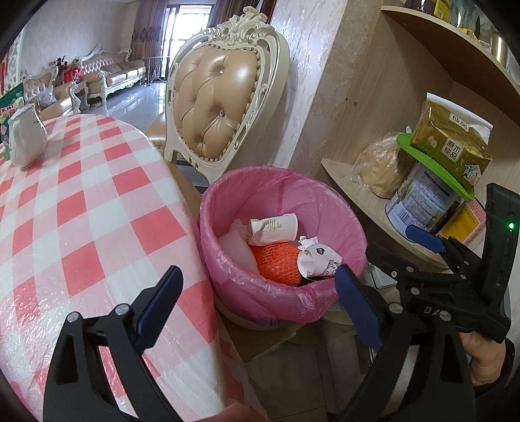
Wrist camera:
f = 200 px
The Euclidean distance from the padded chair @ (221, 106) to the crumpled paper cup @ (274, 227) measures 36 cm.
From the camera's viewpoint, the closer of the padded chair @ (221, 106) and the pink bag @ (276, 302) is the pink bag.
The true width of the crumpled paper cup @ (274, 227) is 5 cm.
